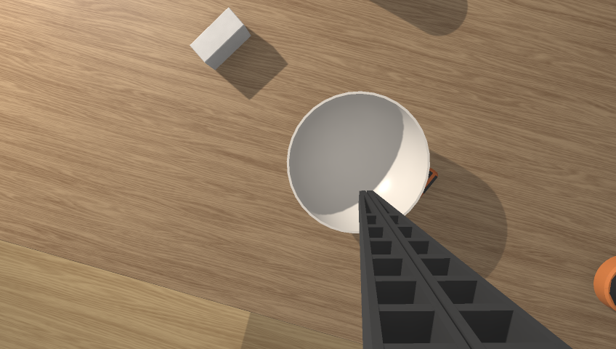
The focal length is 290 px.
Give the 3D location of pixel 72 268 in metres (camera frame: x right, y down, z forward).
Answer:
(-1.236, 0.493, 1.507)

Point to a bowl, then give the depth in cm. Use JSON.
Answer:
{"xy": [357, 158], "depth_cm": 44.6}

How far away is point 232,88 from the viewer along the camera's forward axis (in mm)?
450

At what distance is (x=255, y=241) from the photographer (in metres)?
0.470

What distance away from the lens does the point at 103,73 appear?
1.504 feet

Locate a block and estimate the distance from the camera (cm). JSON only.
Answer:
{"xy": [221, 39], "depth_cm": 40.5}

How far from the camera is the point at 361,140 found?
1.453 ft

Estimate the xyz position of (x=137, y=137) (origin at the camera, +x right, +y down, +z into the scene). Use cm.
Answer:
(-27.6, -5.9, 46.5)

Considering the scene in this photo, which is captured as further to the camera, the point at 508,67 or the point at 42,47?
the point at 42,47

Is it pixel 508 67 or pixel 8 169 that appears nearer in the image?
pixel 508 67

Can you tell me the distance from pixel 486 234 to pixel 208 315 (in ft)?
4.771

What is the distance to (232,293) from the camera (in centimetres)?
48.0

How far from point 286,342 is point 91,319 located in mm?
1043

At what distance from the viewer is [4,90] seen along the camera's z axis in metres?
0.469

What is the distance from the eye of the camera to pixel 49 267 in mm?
1513

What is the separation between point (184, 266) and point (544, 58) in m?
0.644

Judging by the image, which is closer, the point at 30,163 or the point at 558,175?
the point at 558,175

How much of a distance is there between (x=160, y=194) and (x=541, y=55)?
622 mm

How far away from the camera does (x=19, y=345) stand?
156.3cm
